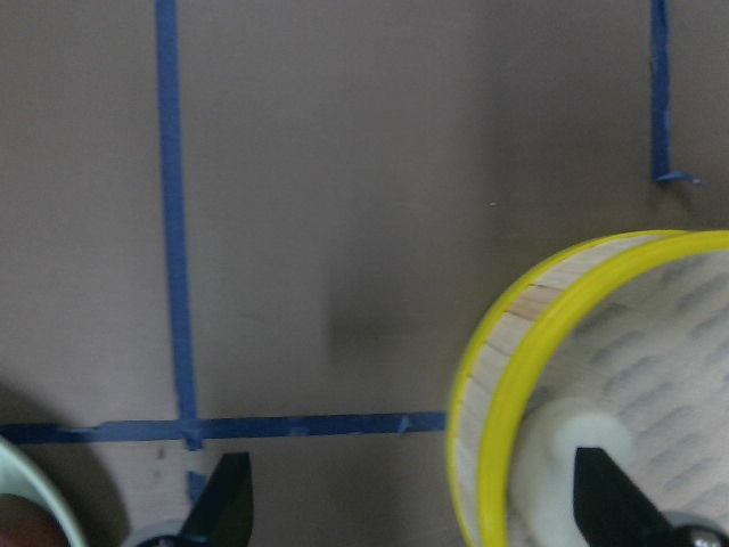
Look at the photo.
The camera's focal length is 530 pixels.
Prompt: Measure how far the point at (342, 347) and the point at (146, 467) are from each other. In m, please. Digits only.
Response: 0.112

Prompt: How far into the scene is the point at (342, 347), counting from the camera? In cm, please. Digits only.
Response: 26.4

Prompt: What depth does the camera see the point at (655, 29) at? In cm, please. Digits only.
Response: 26.1

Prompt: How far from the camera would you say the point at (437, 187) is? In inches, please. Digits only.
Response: 10.3

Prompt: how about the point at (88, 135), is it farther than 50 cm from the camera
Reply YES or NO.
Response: NO

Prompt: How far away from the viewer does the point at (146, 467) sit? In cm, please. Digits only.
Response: 25.9

